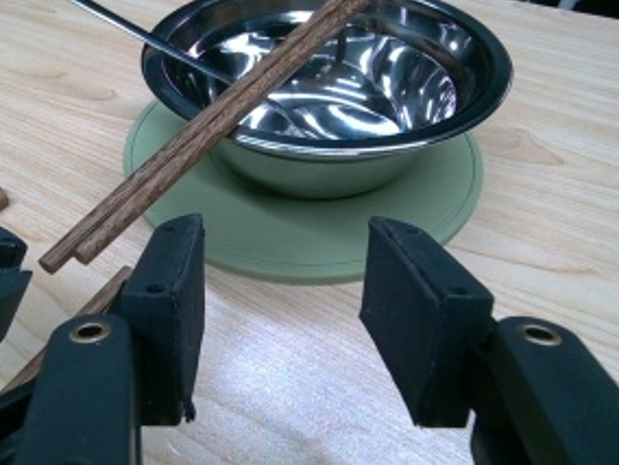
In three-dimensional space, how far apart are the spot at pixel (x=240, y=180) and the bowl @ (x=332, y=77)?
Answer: 7.3 centimeters
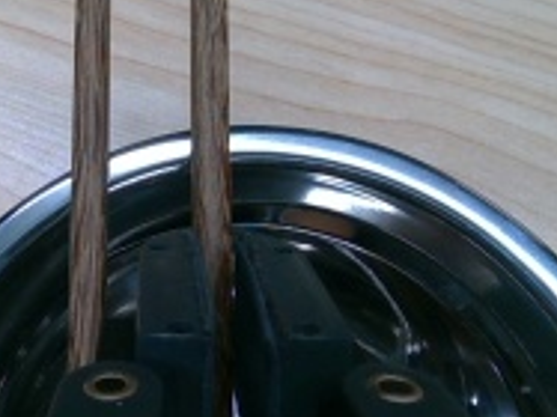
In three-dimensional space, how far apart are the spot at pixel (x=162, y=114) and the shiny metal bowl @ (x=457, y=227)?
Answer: 10.6 centimeters
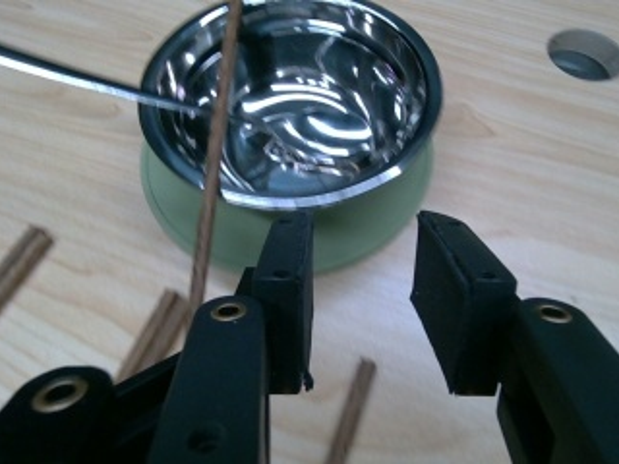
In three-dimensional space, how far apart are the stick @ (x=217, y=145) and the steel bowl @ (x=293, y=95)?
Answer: 8.6 centimeters
